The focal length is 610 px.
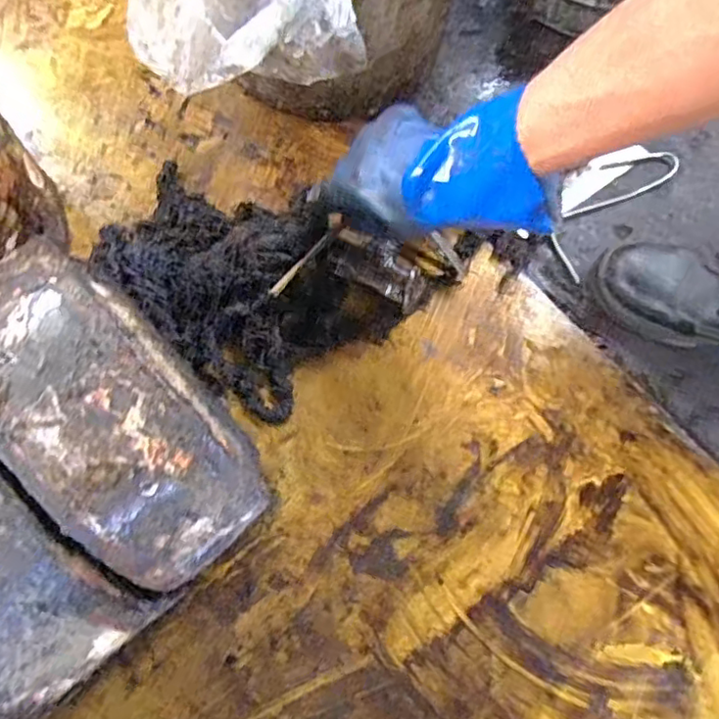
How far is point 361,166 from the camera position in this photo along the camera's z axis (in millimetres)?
519

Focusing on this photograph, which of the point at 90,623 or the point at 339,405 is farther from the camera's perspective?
the point at 339,405

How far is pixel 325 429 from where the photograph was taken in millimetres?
594

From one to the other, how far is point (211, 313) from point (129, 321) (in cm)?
22.7

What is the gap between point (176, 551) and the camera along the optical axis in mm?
375

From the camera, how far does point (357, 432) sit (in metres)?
0.596

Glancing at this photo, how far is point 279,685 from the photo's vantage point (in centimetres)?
52.6

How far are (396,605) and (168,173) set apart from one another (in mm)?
503

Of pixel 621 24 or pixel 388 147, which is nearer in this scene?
pixel 621 24

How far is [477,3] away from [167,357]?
0.656 meters

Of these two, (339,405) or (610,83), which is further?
(339,405)

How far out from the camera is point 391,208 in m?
0.505

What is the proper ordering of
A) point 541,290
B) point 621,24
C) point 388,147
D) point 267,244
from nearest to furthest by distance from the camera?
point 621,24, point 388,147, point 267,244, point 541,290

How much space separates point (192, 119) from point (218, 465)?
486 millimetres

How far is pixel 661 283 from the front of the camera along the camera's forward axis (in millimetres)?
613

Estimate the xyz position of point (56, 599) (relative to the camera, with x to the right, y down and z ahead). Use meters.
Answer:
(-0.166, 0.132, 0.332)

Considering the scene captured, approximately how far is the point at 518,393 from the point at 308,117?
393 millimetres

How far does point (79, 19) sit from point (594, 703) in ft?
3.044

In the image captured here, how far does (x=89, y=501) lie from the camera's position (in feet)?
1.090

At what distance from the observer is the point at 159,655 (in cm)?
52.7

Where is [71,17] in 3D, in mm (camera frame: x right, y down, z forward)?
(-353, -419, 743)

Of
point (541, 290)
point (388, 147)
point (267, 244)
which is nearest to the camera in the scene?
point (388, 147)

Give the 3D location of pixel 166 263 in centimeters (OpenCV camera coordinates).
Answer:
(-18.9, -9.3, 59.4)
